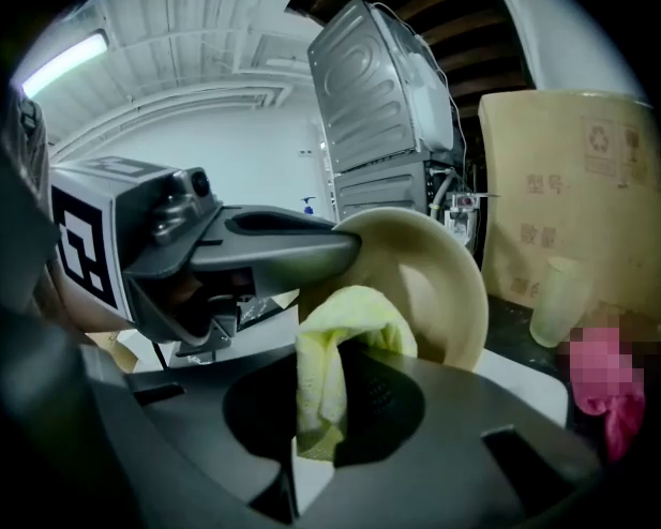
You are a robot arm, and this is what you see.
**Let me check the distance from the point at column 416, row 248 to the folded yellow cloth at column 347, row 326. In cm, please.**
8 centimetres.

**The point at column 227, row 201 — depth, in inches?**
65 inches.

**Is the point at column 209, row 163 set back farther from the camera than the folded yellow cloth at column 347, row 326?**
Yep.

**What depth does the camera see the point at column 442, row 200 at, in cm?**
46 centimetres.

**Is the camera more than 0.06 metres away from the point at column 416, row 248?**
Yep.

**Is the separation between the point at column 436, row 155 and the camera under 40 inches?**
Yep.

